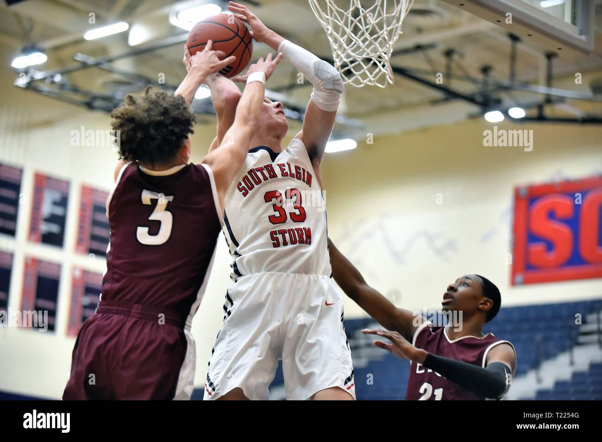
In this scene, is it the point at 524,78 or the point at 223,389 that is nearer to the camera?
the point at 223,389

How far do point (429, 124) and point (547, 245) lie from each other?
297 centimetres

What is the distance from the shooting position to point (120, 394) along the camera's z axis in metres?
3.22

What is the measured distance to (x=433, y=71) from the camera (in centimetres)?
1251

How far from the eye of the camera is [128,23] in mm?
10336

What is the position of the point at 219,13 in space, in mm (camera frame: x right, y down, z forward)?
(-448, -1144, 4410)

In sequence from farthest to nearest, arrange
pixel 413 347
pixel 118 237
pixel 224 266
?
pixel 224 266
pixel 413 347
pixel 118 237

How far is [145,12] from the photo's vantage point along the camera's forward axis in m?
10.4

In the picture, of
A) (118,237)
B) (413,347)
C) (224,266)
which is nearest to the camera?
(118,237)

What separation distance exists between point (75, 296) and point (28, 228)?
3.93 ft

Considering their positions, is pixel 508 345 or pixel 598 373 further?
pixel 598 373

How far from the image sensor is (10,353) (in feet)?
35.4

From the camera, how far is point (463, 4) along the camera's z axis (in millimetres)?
4938

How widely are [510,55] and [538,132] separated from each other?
1.31 m

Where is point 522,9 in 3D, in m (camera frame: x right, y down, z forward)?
(1.44, -1.38, 5.19)

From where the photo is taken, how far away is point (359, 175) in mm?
14477

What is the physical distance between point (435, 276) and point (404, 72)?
11.7ft

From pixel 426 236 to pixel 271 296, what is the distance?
9441 mm

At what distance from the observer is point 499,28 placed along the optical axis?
10.5 m

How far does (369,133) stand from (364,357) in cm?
390

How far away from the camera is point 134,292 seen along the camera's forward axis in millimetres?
3287

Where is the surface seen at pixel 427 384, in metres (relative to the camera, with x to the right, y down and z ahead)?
(0.72, 0.94, 4.57)
